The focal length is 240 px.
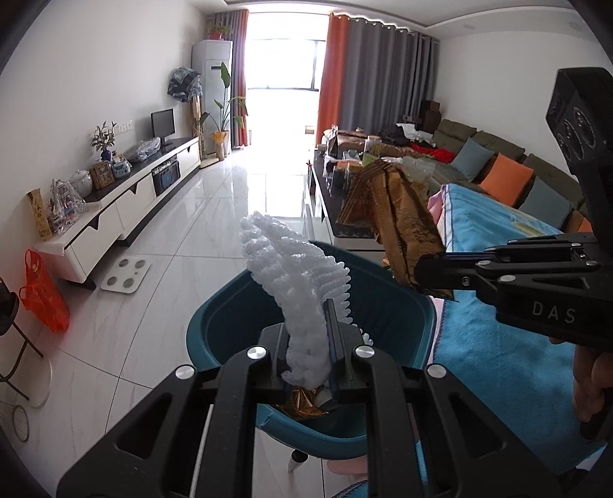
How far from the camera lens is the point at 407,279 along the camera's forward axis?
0.14 metres

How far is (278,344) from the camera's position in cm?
7.8

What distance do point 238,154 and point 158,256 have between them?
7.775 ft

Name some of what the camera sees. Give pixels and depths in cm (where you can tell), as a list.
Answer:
- sofa [554, 171]
- gold wrapper [402, 215]: 13.5 cm
- white TV cabinet [127, 203]: 124.7 cm
- scale [127, 274]: 107.7 cm
- teal bin [215, 322]: 19.3 cm
- white foam net sleeve [295, 276]

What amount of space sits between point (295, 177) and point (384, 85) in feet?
7.32

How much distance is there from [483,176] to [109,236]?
2.99 m

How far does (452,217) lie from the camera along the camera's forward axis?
0.28 m

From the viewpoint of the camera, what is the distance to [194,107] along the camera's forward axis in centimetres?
234.4

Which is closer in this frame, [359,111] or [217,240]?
[217,240]

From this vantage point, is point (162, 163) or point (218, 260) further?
point (162, 163)

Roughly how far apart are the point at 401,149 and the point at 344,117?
4.830 ft

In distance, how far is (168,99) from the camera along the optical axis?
6.574 feet

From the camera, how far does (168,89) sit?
1.94 m

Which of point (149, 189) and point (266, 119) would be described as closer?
point (149, 189)

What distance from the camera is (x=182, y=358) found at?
0.76 metres

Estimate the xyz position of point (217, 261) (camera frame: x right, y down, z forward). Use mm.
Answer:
(-522, 76, 1287)

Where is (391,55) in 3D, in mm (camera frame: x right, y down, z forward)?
(1285, -2982, 2577)

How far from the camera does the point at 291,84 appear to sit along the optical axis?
10.083 feet
